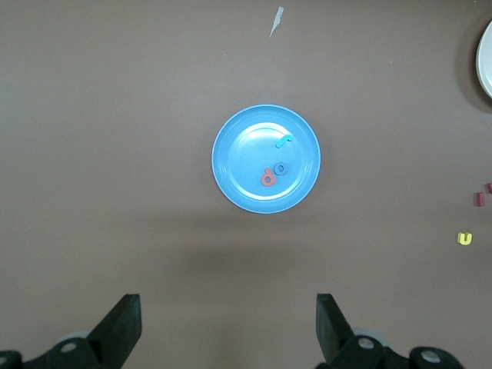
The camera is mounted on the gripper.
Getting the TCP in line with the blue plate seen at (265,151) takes 2 inches to the right and 4 inches up.
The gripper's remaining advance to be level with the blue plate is 16 inches.
